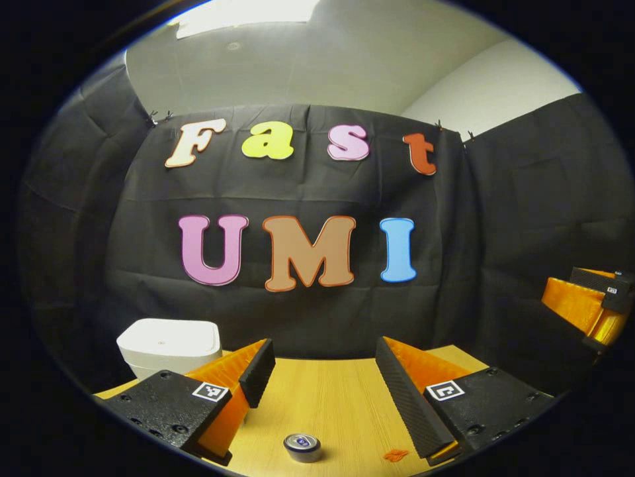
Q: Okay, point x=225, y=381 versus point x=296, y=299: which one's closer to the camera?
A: Point x=225, y=381.
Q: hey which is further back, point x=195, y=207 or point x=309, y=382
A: Point x=195, y=207.
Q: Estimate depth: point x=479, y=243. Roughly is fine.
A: 64 centimetres.
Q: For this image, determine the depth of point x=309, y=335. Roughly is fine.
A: 73 centimetres.
